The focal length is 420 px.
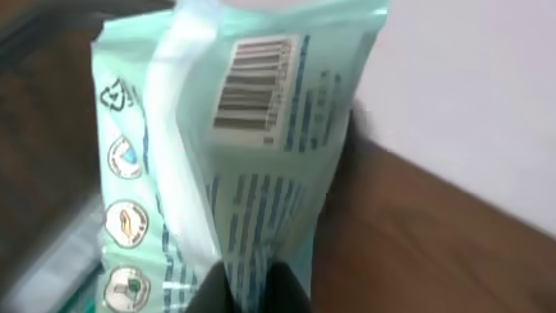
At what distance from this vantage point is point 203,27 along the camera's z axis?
0.114 metres

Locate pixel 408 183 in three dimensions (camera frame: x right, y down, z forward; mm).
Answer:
(192, 39, 632)

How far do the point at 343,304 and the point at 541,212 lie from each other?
12.20 inches

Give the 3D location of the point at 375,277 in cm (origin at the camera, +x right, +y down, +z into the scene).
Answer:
(12.2, 15.4, 54.5)

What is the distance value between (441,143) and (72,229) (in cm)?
49.5

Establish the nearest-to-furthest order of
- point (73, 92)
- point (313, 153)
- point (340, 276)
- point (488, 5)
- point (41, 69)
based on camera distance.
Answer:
point (313, 153), point (41, 69), point (73, 92), point (488, 5), point (340, 276)

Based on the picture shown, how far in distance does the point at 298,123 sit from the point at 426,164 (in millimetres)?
581

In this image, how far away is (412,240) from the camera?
58.2 centimetres

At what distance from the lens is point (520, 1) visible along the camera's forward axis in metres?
0.422

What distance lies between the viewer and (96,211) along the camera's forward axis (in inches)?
19.10

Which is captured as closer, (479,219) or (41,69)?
(41,69)

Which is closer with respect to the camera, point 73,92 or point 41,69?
point 41,69

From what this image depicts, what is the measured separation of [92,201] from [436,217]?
0.464 meters

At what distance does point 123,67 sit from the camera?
11.8cm

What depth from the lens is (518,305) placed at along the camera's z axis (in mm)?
556

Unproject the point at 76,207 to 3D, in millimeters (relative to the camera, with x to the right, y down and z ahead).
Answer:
(-243, 62, 484)

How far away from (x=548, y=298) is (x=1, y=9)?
0.762 metres

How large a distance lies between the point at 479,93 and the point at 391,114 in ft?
0.400

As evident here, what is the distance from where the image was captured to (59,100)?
0.385 meters

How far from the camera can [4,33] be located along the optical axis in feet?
0.983

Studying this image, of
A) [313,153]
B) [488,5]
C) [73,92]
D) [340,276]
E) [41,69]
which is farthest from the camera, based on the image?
[340,276]

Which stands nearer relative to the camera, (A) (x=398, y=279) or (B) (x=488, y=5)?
(B) (x=488, y=5)

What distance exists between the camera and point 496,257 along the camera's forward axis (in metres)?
0.590
